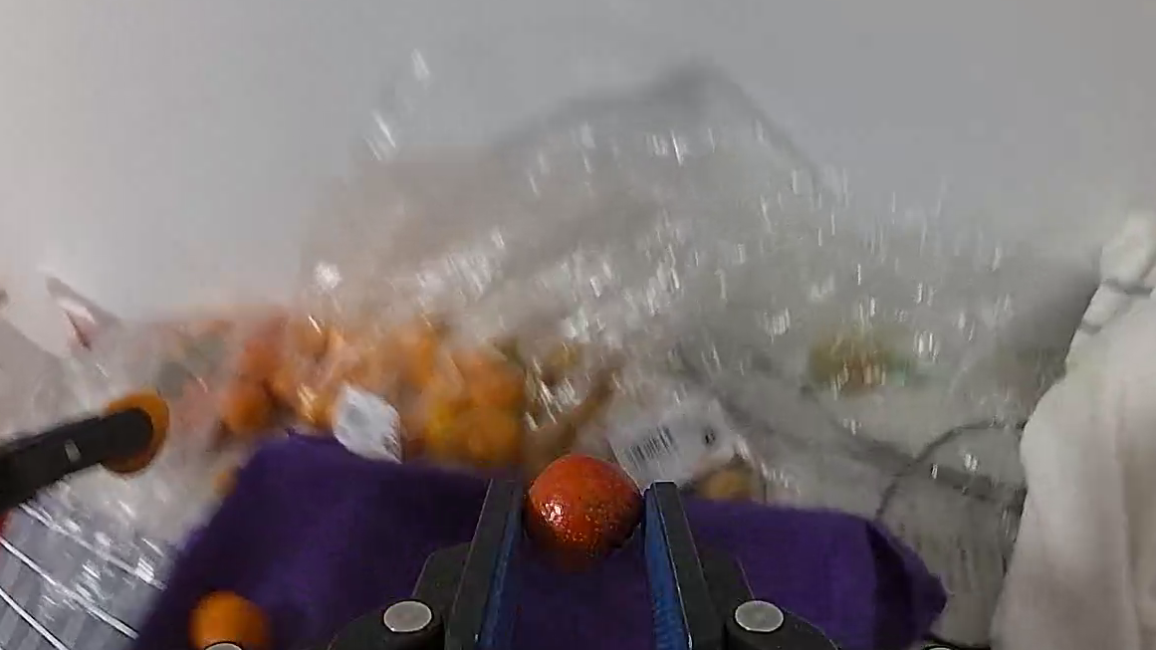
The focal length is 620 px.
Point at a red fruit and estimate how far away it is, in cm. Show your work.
Position in the image: (583, 504)
Opposite edges: (547, 550), (616, 467)
Apparent size = √((616 − 547)² + (550 − 467)²) = 108 px
Actual size ≈ 2.0 cm
Distance from the camera = focal length × actual size / apparent size = 620 × 2.0 / 108 = 11.5 cm
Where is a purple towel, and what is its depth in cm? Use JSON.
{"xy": [324, 536], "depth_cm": 30.7}
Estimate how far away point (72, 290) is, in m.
0.54
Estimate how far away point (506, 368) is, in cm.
35.3
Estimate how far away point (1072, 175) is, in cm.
24.8
